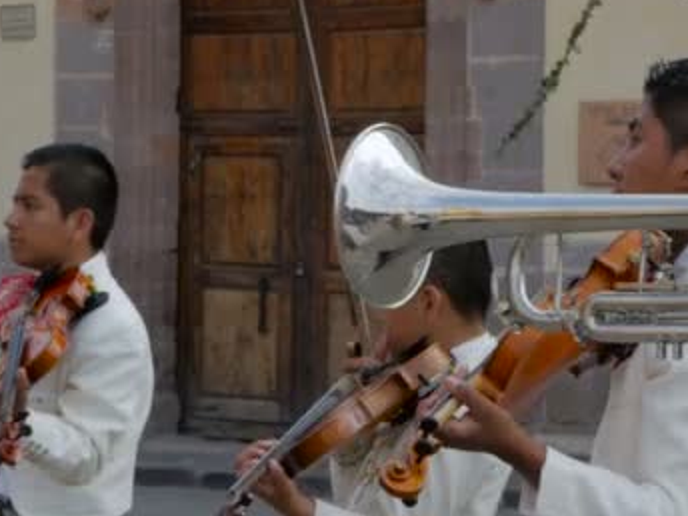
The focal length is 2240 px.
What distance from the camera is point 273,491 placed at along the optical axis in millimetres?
3761

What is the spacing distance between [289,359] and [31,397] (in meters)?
7.94

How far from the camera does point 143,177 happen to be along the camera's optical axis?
13.0 metres

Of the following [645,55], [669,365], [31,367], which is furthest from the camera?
[645,55]

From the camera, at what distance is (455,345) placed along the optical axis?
13.3ft

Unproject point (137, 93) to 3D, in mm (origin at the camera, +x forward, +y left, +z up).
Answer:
(12996, 1201, 958)

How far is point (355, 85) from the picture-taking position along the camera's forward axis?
12.5 metres

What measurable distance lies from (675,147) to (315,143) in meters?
9.20

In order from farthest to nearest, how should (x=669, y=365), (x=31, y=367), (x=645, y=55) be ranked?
(x=645, y=55) → (x=31, y=367) → (x=669, y=365)

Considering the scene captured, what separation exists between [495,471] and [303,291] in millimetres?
8818

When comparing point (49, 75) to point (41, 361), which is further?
point (49, 75)

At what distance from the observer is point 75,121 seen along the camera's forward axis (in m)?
13.1

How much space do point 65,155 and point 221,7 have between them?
7.90 metres

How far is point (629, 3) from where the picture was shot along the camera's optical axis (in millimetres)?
11292

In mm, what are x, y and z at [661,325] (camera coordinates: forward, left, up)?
(2384, -335, -71)

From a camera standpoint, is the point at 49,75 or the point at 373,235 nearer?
the point at 373,235

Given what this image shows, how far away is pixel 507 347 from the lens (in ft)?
10.7

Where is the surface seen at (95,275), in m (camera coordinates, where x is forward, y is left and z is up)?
(4.95, 0.55, -0.04)

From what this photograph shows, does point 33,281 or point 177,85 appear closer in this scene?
point 33,281

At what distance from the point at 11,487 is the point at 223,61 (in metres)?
8.33

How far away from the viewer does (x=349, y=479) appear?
3.98 m

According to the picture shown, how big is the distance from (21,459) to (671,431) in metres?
1.78

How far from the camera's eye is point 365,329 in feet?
15.5
